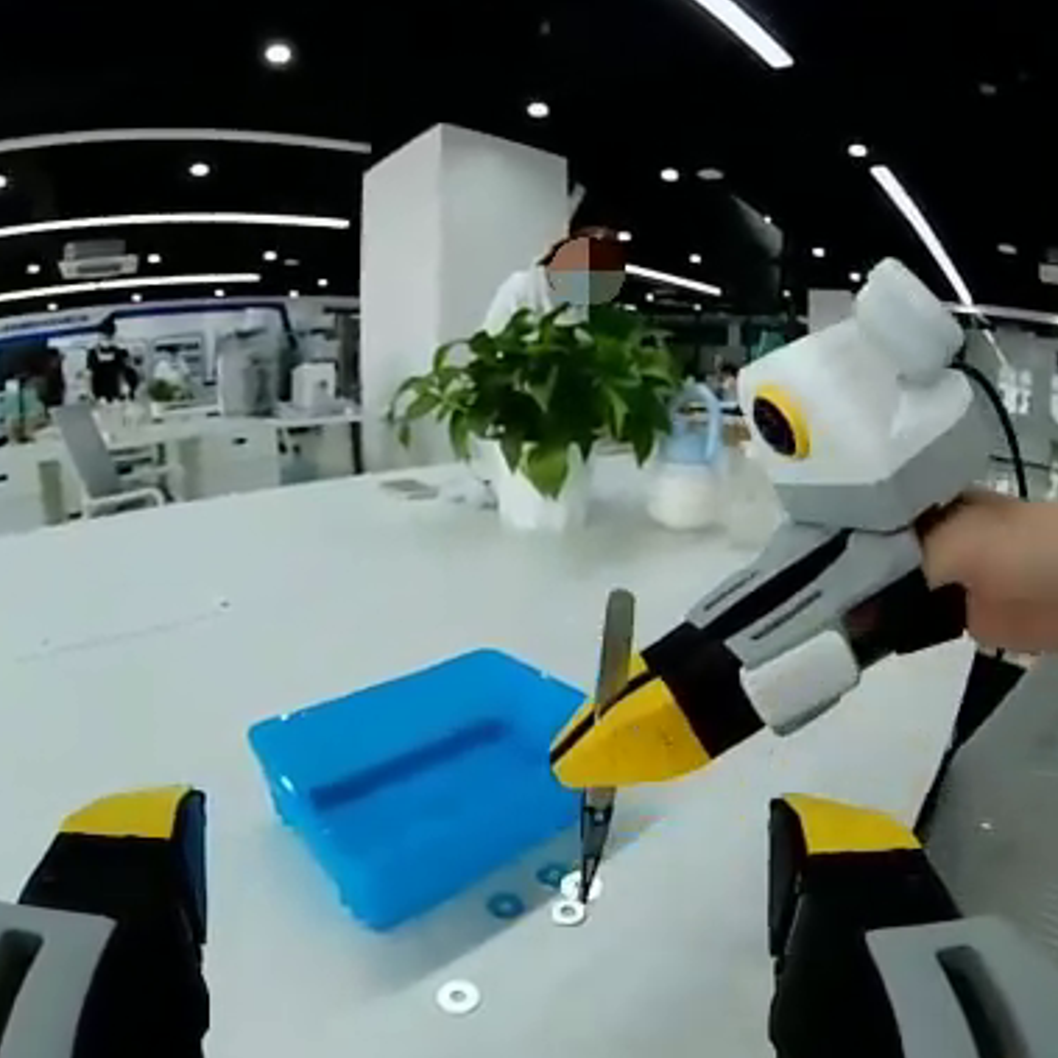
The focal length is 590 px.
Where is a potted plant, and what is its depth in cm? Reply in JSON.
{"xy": [526, 395], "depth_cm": 73.8}
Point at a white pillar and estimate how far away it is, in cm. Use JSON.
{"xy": [464, 207], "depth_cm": 288.2}
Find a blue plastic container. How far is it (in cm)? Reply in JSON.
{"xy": [414, 780], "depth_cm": 31.5}
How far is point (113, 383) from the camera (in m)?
4.252
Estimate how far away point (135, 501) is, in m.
1.707
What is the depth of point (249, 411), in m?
3.083
